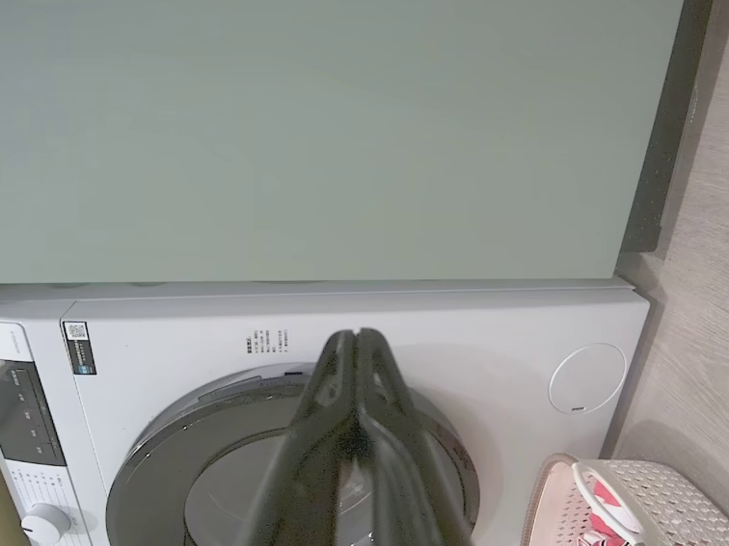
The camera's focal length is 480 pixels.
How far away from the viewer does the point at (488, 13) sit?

Its depth is about 48.1 cm.

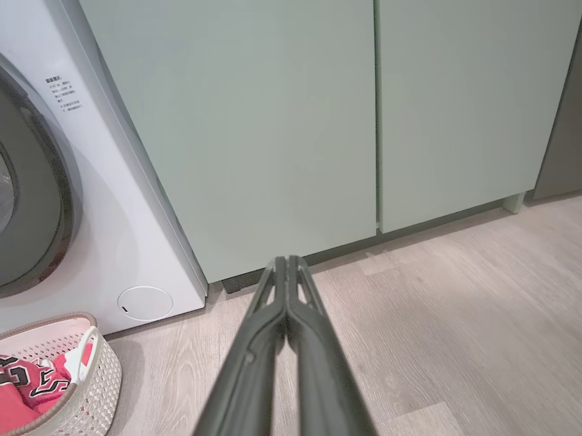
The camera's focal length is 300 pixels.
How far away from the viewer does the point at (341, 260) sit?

Its depth is about 80.2 cm.

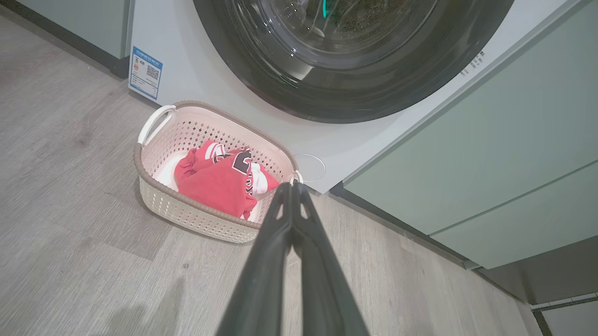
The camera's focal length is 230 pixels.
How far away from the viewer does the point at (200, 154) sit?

Its depth is about 52.3 cm.

